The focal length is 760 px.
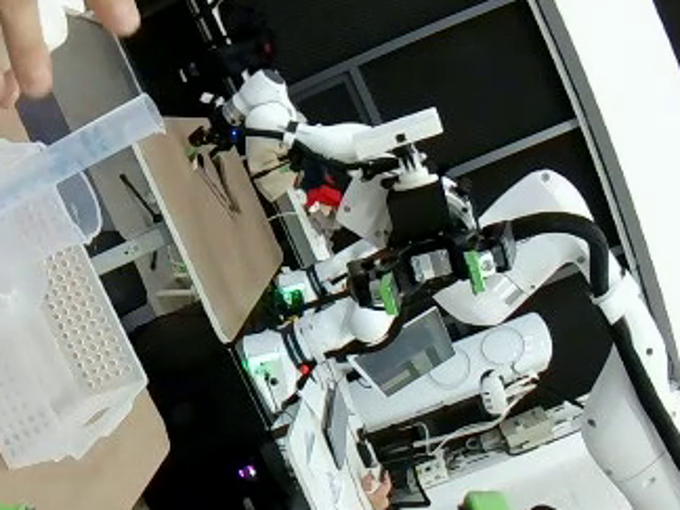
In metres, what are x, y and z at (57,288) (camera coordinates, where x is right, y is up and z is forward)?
(-0.299, -0.034, 0.766)

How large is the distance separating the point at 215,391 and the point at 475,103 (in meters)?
3.082

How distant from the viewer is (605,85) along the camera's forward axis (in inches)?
167.95

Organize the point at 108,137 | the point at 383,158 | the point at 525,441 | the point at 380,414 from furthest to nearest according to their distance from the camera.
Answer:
the point at 525,441, the point at 380,414, the point at 383,158, the point at 108,137

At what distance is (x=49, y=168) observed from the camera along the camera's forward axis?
600mm

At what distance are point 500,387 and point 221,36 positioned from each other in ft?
8.095

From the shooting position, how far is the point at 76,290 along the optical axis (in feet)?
2.530

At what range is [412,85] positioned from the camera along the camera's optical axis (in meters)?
4.473

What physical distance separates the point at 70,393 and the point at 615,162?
4.202m

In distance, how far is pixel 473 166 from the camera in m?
4.574

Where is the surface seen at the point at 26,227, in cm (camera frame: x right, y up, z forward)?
(-33.2, 3.2, 75.9)

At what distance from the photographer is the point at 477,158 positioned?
14.958 ft

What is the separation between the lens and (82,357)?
2.529ft

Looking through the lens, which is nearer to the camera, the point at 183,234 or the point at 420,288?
the point at 420,288

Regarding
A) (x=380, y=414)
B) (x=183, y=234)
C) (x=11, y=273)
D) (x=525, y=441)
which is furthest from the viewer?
(x=525, y=441)

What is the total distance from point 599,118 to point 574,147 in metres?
0.264

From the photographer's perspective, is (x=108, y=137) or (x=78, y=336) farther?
(x=78, y=336)

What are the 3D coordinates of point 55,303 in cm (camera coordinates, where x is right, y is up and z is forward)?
(-30.1, -4.9, 76.7)

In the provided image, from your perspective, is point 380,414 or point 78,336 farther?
point 380,414

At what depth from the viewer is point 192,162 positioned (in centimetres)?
211.8

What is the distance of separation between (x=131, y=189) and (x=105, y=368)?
312.9 cm

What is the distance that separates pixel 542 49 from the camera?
173.08 inches

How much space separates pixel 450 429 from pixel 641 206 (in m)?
1.781
